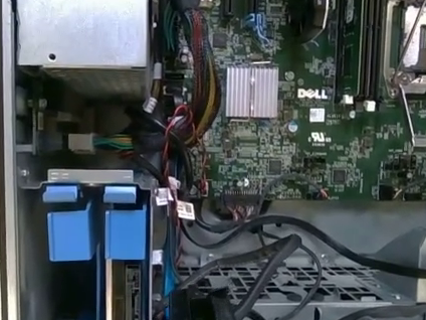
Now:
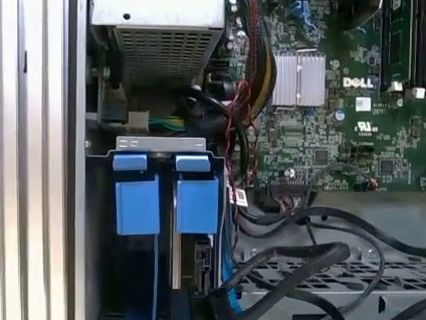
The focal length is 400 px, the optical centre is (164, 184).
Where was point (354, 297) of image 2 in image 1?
[290, 308]
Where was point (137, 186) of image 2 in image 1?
[68, 216]
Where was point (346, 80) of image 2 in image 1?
[300, 91]
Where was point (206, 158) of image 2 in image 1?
[133, 190]
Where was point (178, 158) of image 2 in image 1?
[107, 190]
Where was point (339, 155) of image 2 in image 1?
[292, 165]
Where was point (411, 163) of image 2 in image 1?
[363, 173]
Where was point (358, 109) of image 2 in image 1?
[312, 120]
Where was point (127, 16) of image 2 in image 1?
[52, 56]
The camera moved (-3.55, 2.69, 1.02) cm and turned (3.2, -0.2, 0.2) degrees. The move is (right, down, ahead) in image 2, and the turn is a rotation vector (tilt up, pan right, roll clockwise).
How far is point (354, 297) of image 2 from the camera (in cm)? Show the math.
In image 1: (290, 308)
Lens distortion: small
Without the rotation = (290, 308) rotated by (-3.2, 0.2, -0.2) degrees = (294, 333)
Disparity in x = 294 - 354 = -60 px
Pixels from centre = 294 - 164 = 130 px
Depth = (focal length * move right - pixels from centre * move ahead) / disparity = (400 * (-3.55) - 130 * 1.02) / (-60) = (-1420 - 132.6) / (-60) = -1552.6 / (-60) = 25.9 cm
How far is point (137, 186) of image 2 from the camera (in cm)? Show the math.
In image 1: (68, 216)
Lens distortion: small
Without the rotation = (68, 216) rotated by (-3.2, 0.2, -0.2) degrees = (69, 239)
Disparity in x = 69 - 137 = -68 px
Pixels from centre = 69 - 164 = -95 px
Depth = (focal length * move right - pixels from centre * move ahead) / disparity = (400 * (-3.55) - (-95) * 1.02) / (-68) = (-1420 - (-96.9)) / (-68) = -1323.1 / (-68) = 19.5 cm
